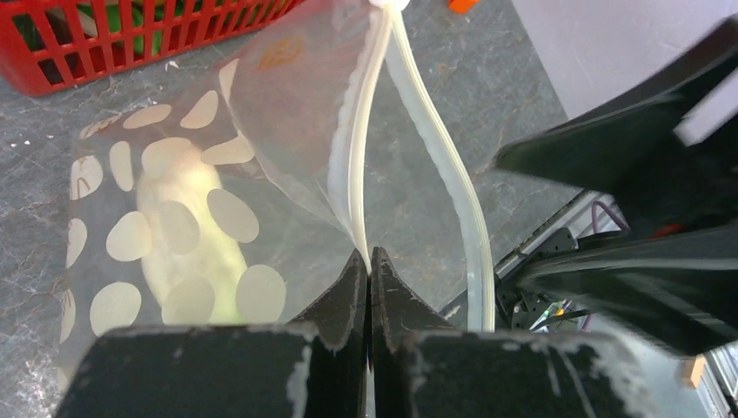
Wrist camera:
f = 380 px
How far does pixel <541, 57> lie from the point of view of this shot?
68.5cm

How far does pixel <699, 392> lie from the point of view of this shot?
67.7cm

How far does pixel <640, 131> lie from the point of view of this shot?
19.0cm

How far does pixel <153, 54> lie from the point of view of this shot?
30.3cm

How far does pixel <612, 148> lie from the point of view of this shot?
19.9cm

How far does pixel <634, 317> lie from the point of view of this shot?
15.8cm

